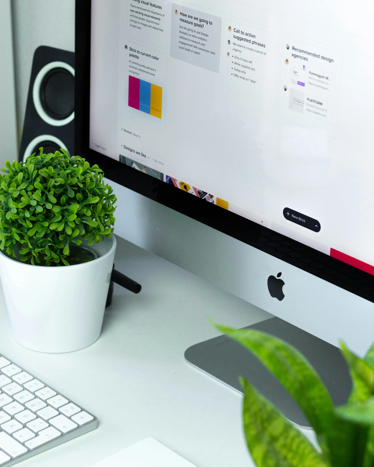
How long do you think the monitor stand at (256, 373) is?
Roughly 20.6cm.
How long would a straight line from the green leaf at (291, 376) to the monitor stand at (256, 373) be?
Roughly 42.9cm.
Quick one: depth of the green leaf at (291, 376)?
Roughly 66.1cm.
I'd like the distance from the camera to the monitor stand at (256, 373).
Roughly 108.5cm.
